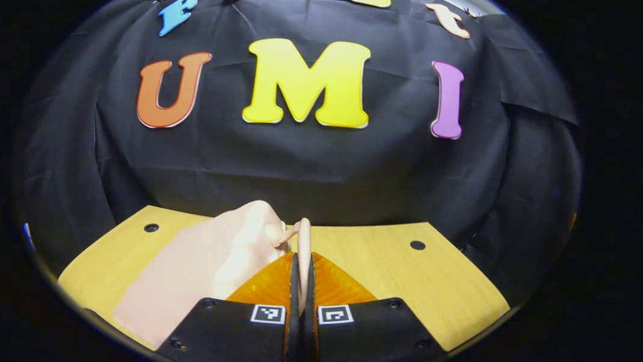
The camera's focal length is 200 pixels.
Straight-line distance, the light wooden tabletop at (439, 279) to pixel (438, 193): 0.331 m.
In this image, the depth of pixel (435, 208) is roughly 0.582 m.
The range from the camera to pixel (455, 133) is 0.486 m.
